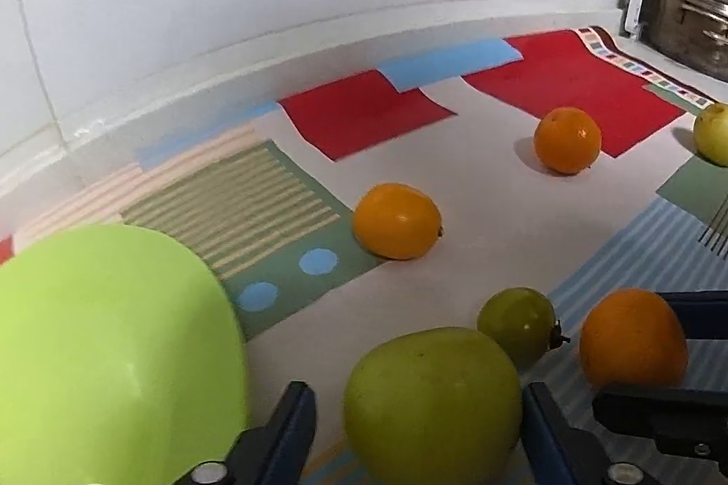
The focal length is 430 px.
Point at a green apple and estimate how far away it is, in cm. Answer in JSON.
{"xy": [430, 403], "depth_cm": 9.5}
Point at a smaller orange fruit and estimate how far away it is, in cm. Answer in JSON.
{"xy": [567, 137], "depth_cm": 22.4}
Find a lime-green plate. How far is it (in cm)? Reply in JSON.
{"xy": [99, 347], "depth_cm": 14.6}
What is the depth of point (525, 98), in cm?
32.0
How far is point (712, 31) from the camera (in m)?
0.418
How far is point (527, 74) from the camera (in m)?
0.352
